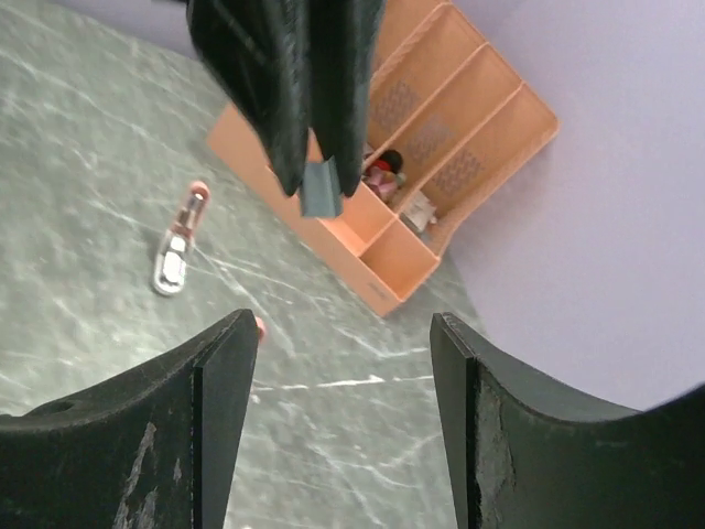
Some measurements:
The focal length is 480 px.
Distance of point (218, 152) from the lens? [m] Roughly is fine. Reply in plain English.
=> Point (218, 152) is at a depth of 0.61 m.
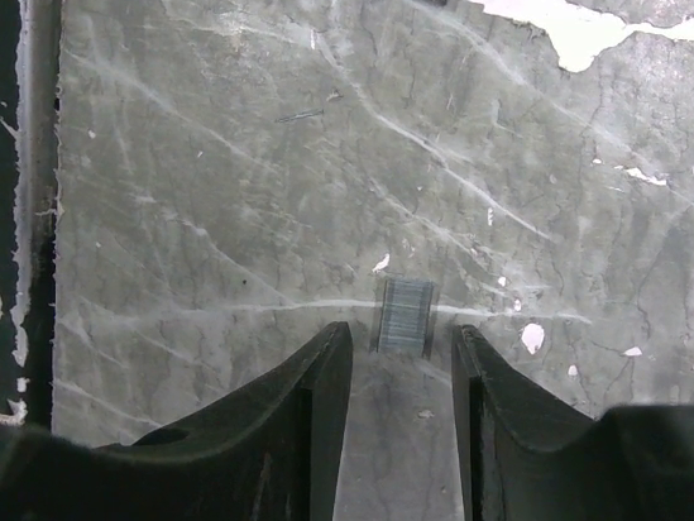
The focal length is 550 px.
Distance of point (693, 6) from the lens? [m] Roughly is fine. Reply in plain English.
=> Point (693, 6) is at a depth of 0.12 m.
